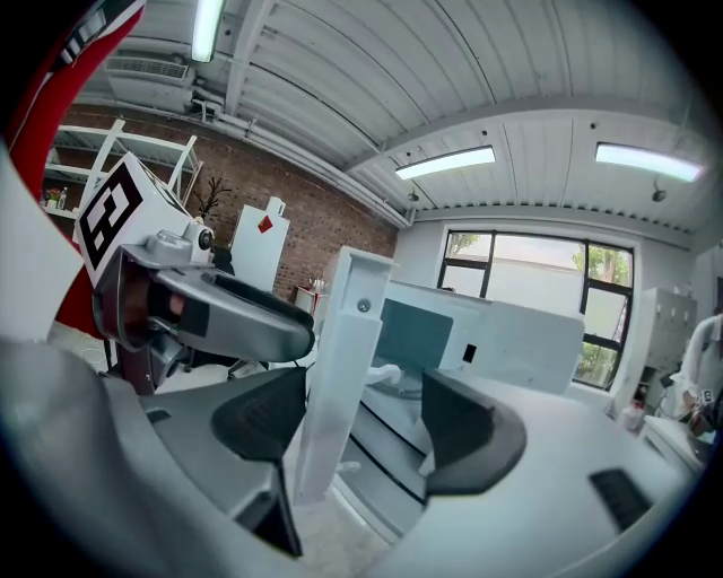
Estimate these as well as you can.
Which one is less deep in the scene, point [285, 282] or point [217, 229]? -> Point [217, 229]
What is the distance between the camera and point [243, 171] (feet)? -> Around 5.7 feet
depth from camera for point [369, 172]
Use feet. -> Around 8.4 feet
